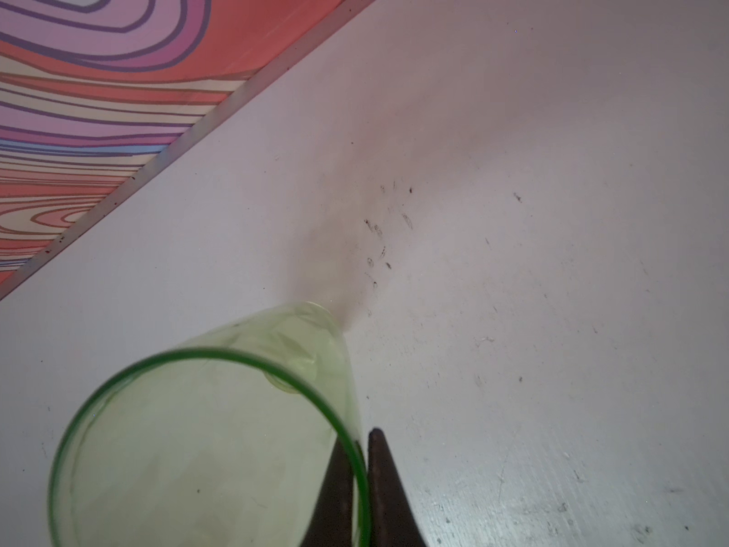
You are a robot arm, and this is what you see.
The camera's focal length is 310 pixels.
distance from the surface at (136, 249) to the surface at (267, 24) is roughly 25.7 cm
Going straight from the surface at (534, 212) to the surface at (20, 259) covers 64.1 cm.
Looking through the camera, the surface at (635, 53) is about 19.0 cm away.
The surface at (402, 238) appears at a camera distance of 23.6 cm.
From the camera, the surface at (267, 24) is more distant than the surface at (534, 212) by 6.6 cm.
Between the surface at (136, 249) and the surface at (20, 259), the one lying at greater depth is the surface at (20, 259).
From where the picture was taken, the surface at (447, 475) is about 22.0 cm away.
